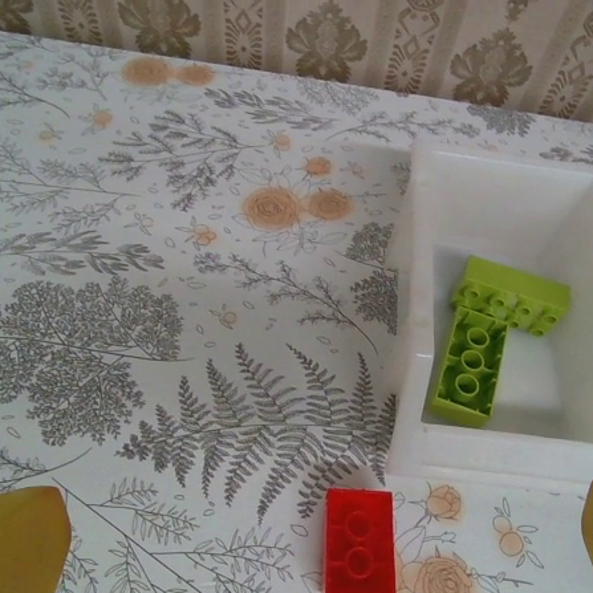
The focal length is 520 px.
Q: If the aim is to nudge the lime green lego at (529, 301) so it ends up further from the red two-stud brick at (358, 563), should the gripper contact the lime green lego at (529, 301) on its right or left side from the camera's perspective?
A: left
Q: After rotating the image a quarter turn to the left, would the red two-stud brick at (358, 563) sit below or above the lime green lego at (529, 301)?
A: below
Q: Trimming the image from the bottom edge upward, which of the lime green lego at (529, 301) or the red two-stud brick at (358, 563) stays visible longer?
A: the lime green lego
